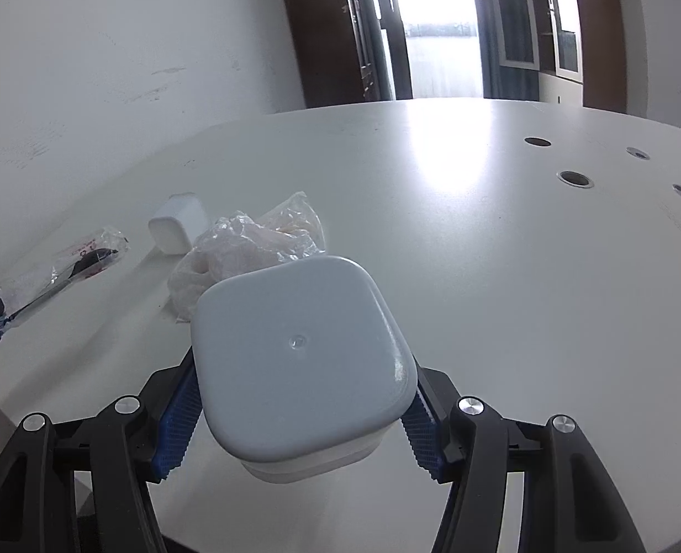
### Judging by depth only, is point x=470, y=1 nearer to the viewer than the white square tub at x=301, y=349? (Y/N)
N

